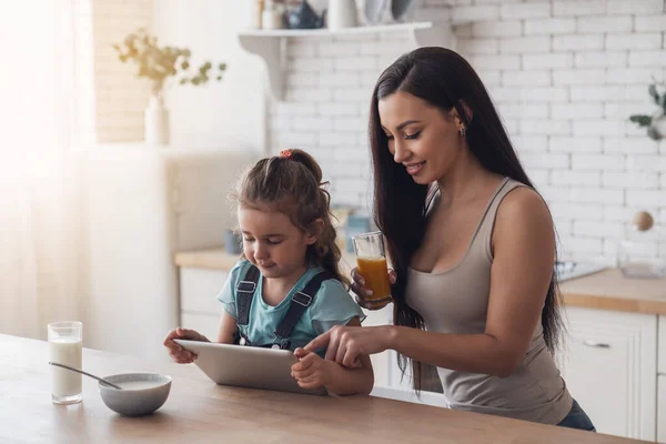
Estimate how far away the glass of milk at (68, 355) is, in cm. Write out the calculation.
Edges: (65, 321), (65, 403)
Actual size across the view ~ 18.5 cm
Apparent size = 403 - 321 = 82 px
Focal length ~ 980 px
Distance = focal length * actual size / apparent size = 980 * 18.5 / 82 = 221.1 cm
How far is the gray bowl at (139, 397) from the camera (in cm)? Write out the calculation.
Edges: (99, 389), (170, 389)
Actual size across the view ~ 14.9 cm
Apparent size = 170 - 99 = 71 px
Distance = focal length * actual size / apparent size = 980 * 14.9 / 71 = 205.7 cm
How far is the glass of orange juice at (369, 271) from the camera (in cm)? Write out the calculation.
Edges: (367, 232), (378, 302)
Actual size across the view ~ 17.0 cm
Apparent size = sqrt((378 - 367)**2 + (302 - 232)**2) = 71 px
Distance = focal length * actual size / apparent size = 980 * 17.0 / 71 = 234.6 cm
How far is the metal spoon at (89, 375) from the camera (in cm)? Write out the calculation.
Edges: (50, 361), (121, 388)
Actual size across the view ~ 16.4 cm
Apparent size = sqrt((121 - 50)**2 + (388 - 361)**2) = 76 px
Distance = focal length * actual size / apparent size = 980 * 16.4 / 76 = 211.5 cm
